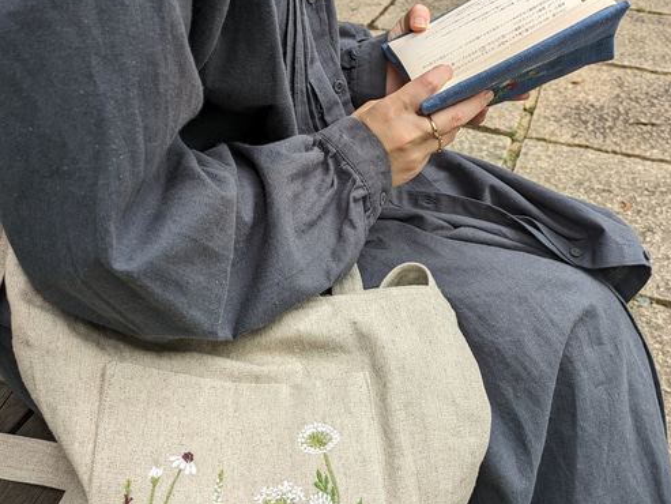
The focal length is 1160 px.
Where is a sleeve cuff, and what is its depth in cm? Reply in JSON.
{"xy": [362, 158], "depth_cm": 74.5}
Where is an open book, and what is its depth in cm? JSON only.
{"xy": [511, 38], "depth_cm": 80.2}
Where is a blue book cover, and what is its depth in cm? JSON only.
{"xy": [535, 61], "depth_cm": 77.9}
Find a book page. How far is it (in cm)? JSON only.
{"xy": [489, 25], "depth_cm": 81.7}
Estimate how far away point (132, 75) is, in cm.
58.6
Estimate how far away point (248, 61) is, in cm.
71.6
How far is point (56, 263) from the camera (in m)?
0.601
